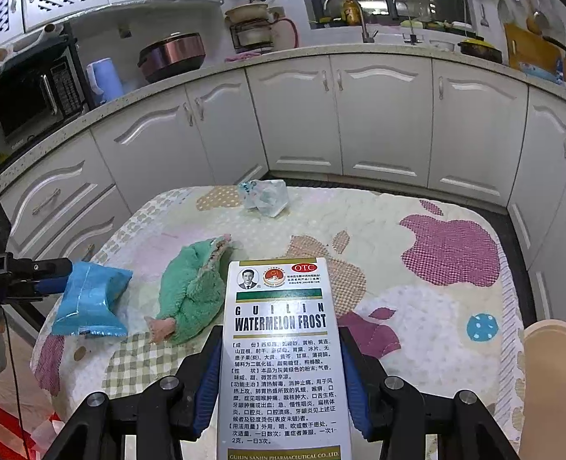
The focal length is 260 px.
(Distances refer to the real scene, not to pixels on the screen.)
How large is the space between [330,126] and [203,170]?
2.149ft

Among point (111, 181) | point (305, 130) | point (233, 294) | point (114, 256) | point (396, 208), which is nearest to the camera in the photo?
point (233, 294)

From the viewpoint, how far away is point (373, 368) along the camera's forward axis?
8.0 cm

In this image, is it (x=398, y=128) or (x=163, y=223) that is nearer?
(x=163, y=223)

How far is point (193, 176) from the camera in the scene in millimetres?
1038

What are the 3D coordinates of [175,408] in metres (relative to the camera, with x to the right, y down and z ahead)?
(-0.033, 0.053, 0.060)

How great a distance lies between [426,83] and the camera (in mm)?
868

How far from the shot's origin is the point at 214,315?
22.1cm

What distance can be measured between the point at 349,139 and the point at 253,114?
53.8 centimetres

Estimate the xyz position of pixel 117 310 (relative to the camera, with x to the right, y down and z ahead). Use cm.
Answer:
(-19.9, 8.9, 25.4)

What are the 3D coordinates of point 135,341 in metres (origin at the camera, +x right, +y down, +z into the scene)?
(-0.151, 0.108, 0.214)

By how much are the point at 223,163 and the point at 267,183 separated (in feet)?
3.123

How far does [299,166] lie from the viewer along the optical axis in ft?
4.797

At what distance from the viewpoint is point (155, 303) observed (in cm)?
25.2

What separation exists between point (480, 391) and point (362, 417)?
147mm

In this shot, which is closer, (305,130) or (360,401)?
(360,401)

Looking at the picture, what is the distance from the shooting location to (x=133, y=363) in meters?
0.191

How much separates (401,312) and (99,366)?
0.301 metres

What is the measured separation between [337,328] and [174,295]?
14.9 cm

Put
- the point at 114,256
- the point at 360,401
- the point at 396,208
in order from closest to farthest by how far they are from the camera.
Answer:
the point at 360,401 → the point at 396,208 → the point at 114,256

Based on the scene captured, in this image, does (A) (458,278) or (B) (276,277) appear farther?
(A) (458,278)

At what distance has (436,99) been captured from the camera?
89.0 cm

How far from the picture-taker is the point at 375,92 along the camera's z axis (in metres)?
1.014
